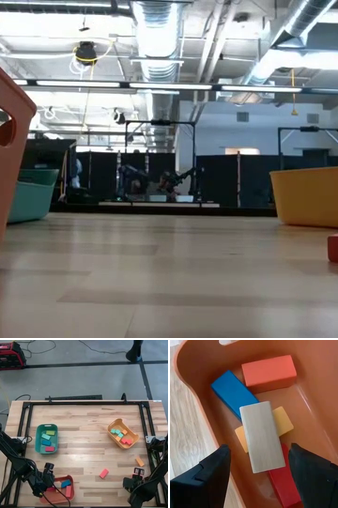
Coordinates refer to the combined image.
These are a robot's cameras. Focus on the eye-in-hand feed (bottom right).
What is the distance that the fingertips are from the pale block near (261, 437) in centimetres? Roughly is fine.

Distance from the claw tips to the pale block near (261, 437) is estimated at 3 cm.

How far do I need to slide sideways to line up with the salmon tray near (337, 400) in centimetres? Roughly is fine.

The lateral offset of the salmon tray near (337, 400) from the gripper fingertips is 9 cm to the right.

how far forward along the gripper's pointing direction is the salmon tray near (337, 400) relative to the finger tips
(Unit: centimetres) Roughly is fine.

The gripper's remaining advance to be level with the salmon tray near (337, 400) is 6 cm.

